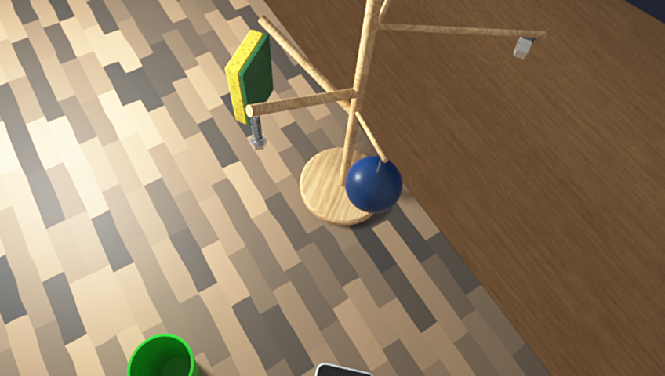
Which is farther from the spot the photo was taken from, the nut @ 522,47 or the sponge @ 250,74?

sponge

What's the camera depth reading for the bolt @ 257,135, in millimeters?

494

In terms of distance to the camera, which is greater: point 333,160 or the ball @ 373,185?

point 333,160

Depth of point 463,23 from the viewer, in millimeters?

1988

